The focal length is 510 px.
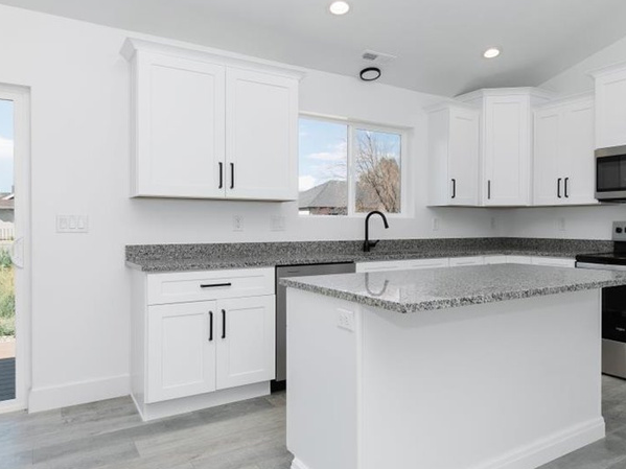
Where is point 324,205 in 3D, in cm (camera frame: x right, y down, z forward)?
(12, -25, 452)

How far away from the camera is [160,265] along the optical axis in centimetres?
322

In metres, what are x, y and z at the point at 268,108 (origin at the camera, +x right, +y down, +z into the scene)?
(-0.29, -0.88, 3.66)

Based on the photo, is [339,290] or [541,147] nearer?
[339,290]

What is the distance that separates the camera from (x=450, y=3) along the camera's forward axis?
355 cm

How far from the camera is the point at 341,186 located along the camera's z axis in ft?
15.2

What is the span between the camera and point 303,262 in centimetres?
351

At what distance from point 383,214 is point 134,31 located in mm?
2289

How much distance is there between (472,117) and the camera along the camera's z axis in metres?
4.63

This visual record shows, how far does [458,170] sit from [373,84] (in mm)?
1109

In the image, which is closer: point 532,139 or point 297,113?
point 297,113

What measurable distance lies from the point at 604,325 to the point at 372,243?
2025 millimetres

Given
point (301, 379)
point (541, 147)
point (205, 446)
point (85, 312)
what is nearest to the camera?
point (301, 379)

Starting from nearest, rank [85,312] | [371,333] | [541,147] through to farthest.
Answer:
[371,333] < [85,312] < [541,147]

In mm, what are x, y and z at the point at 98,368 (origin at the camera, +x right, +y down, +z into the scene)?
(-1369, 881, 3594)

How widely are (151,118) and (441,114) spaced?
2.58 meters

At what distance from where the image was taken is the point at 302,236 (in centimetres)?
429

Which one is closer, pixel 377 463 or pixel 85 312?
pixel 377 463

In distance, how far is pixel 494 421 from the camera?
2108 millimetres

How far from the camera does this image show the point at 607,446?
2.34 metres

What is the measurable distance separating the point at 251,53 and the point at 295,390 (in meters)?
2.68

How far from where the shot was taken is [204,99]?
3.48 metres

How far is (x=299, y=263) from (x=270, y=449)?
126 centimetres
